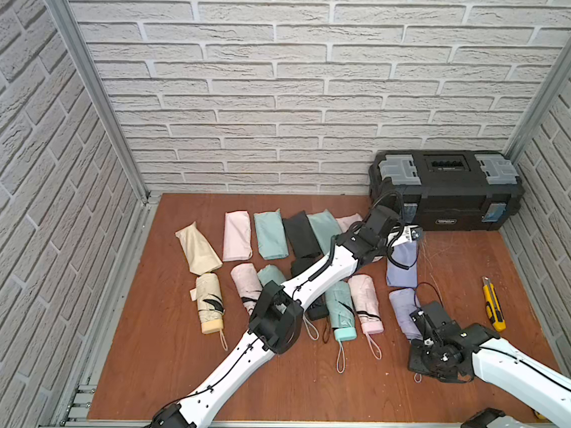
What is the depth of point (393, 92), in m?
0.995
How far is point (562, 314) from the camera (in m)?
0.929
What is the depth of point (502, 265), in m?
1.060
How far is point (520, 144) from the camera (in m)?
1.070
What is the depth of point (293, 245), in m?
1.083
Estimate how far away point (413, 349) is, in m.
0.785
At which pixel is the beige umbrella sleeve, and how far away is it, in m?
(200, 256), 1.040 m
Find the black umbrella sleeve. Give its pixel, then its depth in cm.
(302, 239), 109.8 cm
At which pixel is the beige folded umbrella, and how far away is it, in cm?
(206, 294), 94.7 cm
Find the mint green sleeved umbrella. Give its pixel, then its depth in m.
(269, 231), 1.117 m
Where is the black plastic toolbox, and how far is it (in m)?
(465, 190), 1.020 m
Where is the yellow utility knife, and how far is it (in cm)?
(493, 306), 95.5 cm
